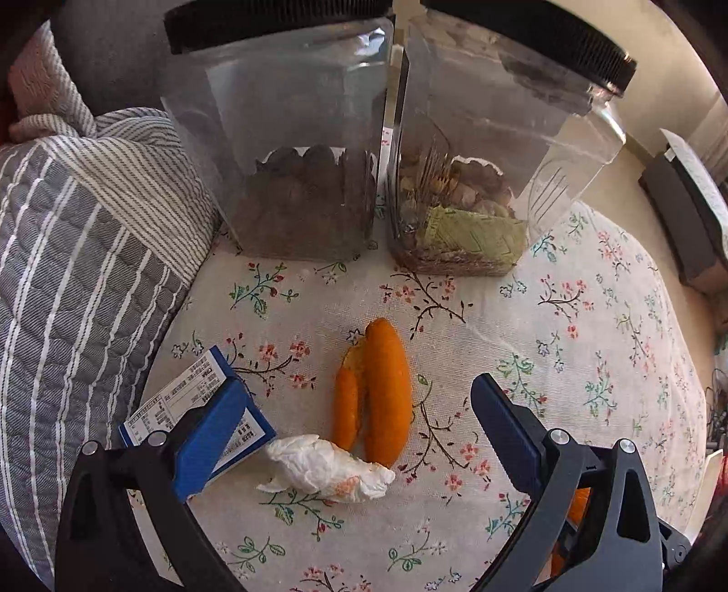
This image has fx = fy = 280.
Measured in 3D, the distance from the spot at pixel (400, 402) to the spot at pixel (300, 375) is 6 cm.
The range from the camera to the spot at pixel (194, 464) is 6 cm.
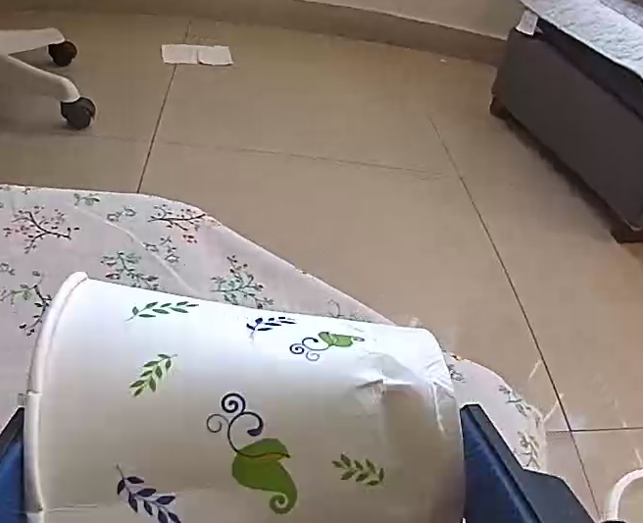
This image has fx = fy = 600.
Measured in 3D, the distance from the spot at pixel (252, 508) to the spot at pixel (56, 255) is 35 cm.
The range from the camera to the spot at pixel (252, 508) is 10 cm.
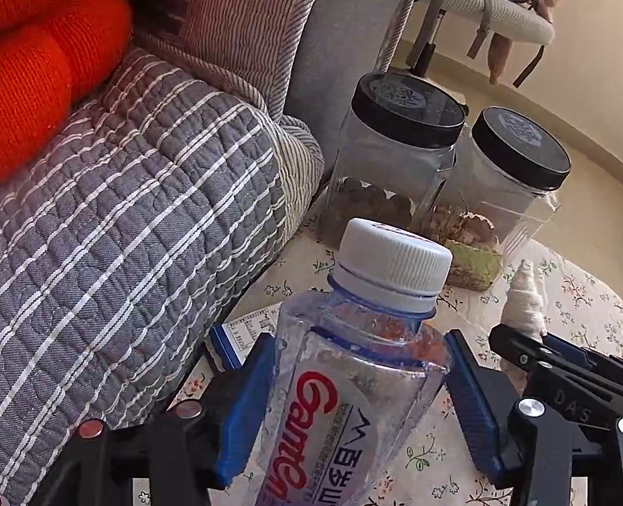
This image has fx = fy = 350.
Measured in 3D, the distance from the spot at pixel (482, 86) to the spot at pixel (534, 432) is 173 cm.
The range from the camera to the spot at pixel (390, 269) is 10 cm.
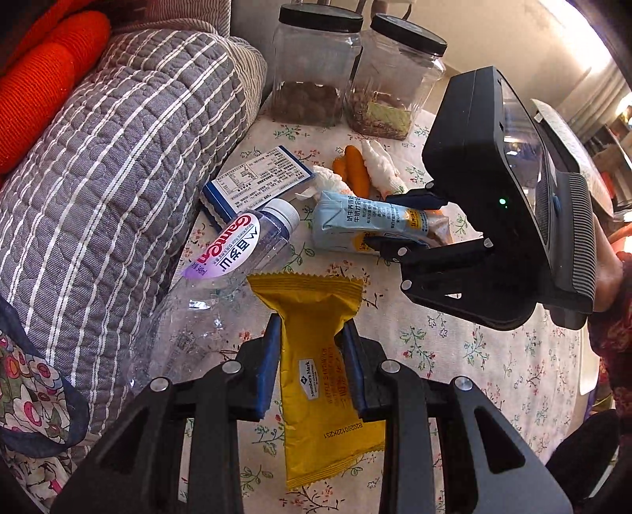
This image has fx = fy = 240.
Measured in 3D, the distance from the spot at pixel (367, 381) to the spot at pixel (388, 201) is 17 cm.
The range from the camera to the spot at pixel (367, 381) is 7 cm.
